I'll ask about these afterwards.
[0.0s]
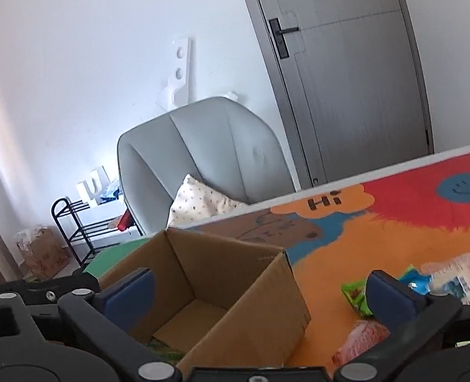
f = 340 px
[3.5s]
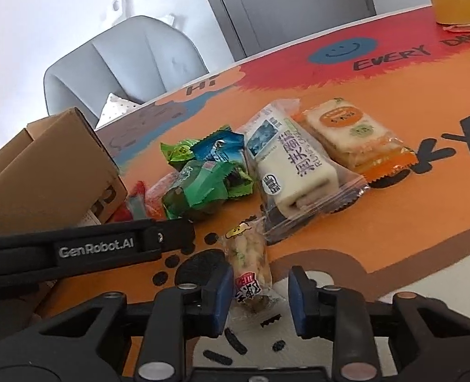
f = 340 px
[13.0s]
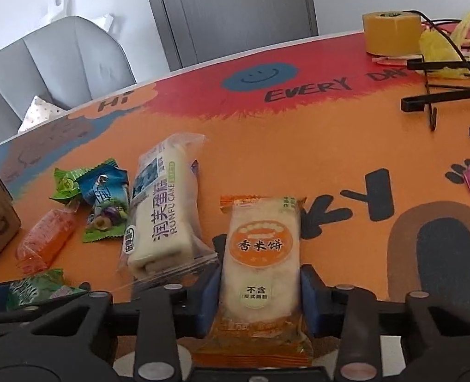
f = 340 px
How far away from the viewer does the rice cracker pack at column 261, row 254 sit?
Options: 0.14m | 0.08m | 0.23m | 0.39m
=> 0.14m
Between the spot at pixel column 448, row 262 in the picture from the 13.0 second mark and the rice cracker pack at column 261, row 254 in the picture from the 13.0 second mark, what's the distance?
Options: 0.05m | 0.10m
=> 0.10m
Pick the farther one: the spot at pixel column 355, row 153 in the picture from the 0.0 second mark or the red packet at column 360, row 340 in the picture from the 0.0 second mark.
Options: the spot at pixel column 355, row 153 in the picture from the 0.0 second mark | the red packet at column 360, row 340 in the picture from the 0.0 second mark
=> the spot at pixel column 355, row 153 in the picture from the 0.0 second mark
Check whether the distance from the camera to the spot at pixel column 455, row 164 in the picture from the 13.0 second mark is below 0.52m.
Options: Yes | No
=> Yes
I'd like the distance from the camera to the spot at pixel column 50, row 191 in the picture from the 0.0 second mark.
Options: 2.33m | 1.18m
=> 2.33m
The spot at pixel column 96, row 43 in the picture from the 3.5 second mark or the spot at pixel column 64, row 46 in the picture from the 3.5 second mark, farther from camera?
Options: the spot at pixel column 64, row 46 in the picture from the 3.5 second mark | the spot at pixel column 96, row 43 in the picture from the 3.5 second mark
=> the spot at pixel column 64, row 46 in the picture from the 3.5 second mark
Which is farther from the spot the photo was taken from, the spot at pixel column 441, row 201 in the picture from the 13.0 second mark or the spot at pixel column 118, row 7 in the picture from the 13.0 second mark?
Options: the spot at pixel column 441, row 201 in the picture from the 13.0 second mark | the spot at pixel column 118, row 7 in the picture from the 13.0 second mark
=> the spot at pixel column 118, row 7 in the picture from the 13.0 second mark
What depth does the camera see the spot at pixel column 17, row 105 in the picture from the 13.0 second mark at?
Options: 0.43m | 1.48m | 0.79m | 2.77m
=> 0.79m
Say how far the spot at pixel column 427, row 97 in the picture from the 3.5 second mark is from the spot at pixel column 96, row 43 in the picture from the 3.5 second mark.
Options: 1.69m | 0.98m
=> 0.98m
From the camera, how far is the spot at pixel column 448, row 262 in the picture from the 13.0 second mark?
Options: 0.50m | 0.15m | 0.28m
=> 0.15m
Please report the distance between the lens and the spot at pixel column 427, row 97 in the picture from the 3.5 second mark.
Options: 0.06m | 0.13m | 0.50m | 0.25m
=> 0.25m
